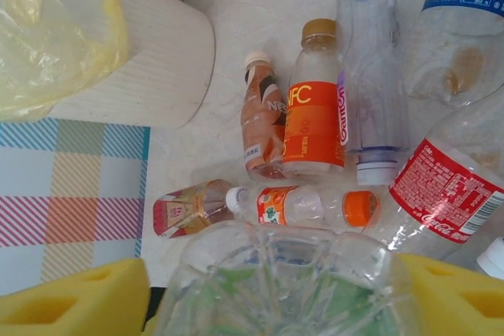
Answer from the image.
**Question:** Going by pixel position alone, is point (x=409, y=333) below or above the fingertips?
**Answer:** below

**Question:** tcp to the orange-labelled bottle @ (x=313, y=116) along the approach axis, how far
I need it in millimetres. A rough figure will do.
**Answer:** 215 millimeters

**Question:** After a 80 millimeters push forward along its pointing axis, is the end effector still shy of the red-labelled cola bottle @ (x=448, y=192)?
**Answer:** yes

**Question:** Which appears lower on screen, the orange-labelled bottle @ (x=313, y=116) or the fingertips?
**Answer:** the fingertips

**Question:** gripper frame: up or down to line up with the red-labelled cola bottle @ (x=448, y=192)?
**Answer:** down

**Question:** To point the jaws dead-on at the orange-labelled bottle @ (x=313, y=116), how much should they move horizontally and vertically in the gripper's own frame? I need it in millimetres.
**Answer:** 45 millimeters right, 36 millimeters down

